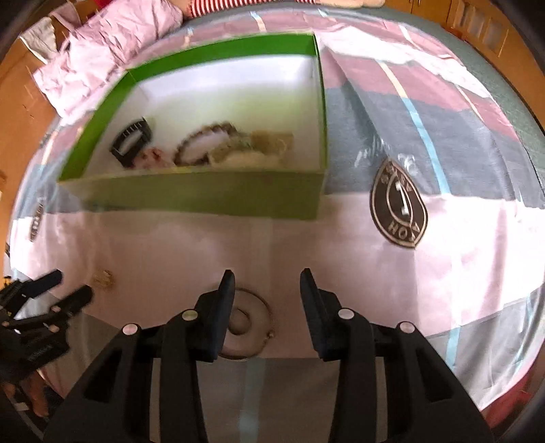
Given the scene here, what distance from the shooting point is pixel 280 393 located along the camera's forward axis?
4.75 inches

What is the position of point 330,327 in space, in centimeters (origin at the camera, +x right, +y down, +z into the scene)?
(2.4, 4.1, 7.2)

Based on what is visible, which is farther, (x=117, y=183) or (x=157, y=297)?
(x=157, y=297)

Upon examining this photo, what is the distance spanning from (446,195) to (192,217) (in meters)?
0.250

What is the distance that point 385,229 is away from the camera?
14.8 cm

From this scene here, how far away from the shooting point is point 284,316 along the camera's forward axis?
0.143 meters

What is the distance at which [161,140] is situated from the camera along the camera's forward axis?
0.713 ft

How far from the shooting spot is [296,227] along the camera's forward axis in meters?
0.164

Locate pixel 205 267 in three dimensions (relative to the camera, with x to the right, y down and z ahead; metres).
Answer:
(-0.051, 0.036, 0.162)

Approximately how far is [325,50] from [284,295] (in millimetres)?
364

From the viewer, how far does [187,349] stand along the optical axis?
0.191ft

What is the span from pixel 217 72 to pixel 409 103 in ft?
0.861

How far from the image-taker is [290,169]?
0.331 feet

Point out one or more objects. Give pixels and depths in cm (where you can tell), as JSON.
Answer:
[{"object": "box", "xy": [204, 196], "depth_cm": 14.2}, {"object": "bangle", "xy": [254, 324]}]

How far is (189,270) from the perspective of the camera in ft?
0.532

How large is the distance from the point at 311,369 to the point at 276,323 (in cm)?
4.6

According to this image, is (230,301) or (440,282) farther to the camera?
(440,282)

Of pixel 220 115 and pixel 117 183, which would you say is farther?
pixel 220 115
